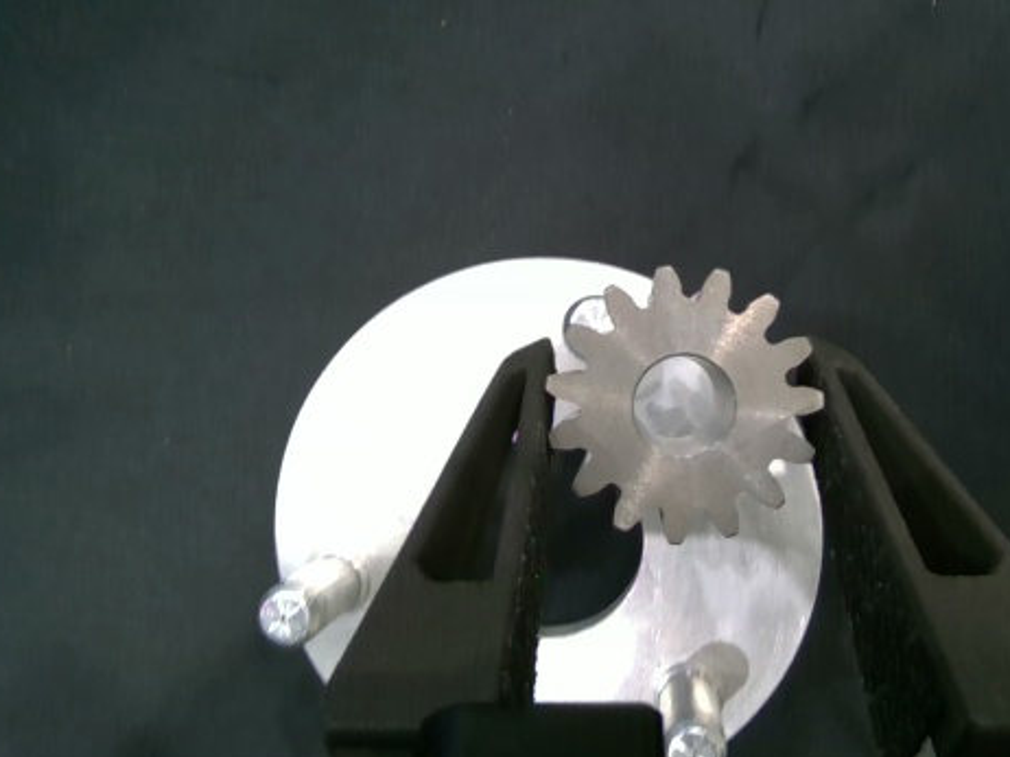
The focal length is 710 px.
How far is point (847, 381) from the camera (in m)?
0.104
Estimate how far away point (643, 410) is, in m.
0.106
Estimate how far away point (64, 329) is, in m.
0.190
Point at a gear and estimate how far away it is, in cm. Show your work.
Location: (683, 394)
Opposite edges: (674, 271), (695, 526)
Span in the image = √((695 - 674)² + (526 - 271)²) = 256 px
Real span ≈ 3.8 cm
Depth = focal length × real span / span in the image = 710 × 3.8 / 256 = 10.5 cm
